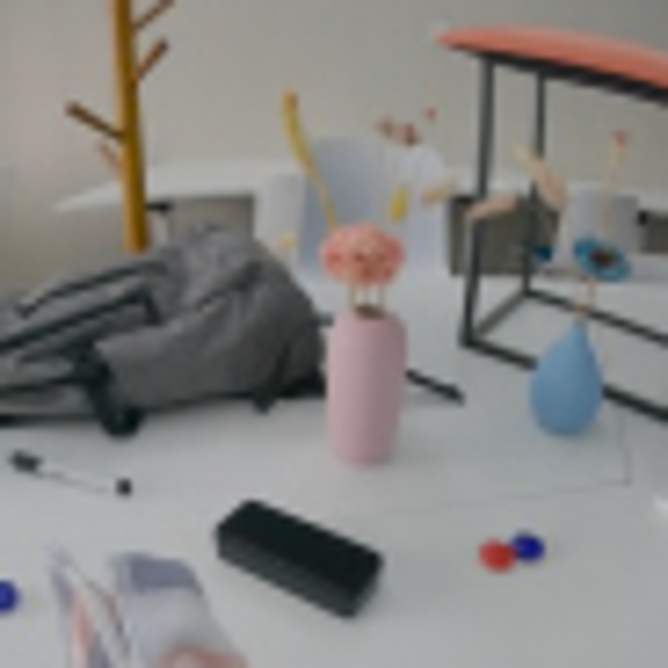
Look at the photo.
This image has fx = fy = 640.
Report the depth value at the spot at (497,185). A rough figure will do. 258 centimeters
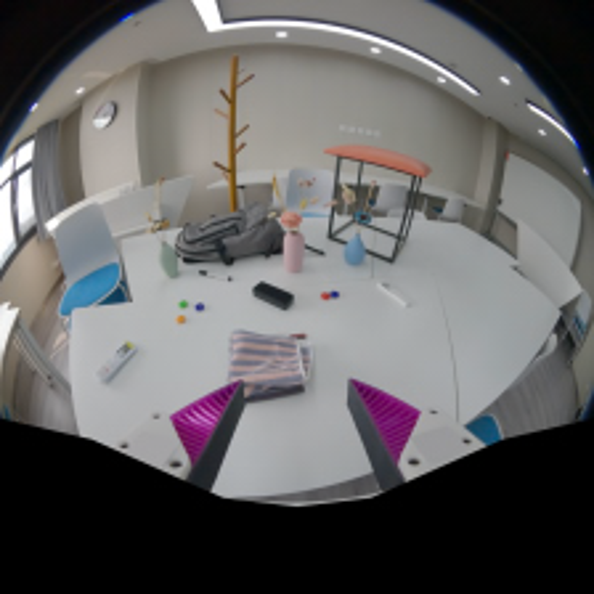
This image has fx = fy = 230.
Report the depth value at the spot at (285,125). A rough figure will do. 217 centimeters
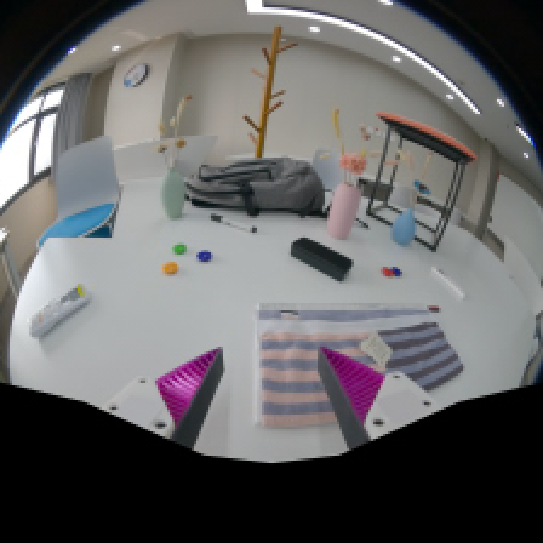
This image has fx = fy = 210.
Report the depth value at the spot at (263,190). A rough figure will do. 59 centimeters
